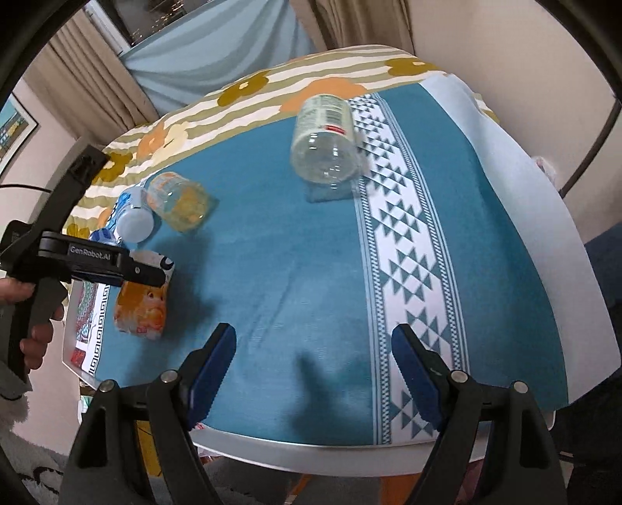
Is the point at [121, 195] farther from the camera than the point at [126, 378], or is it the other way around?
the point at [121, 195]
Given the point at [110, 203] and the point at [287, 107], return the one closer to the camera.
the point at [287, 107]
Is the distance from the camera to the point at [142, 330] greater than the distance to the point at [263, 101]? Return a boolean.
false
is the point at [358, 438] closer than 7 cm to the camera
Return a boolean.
false
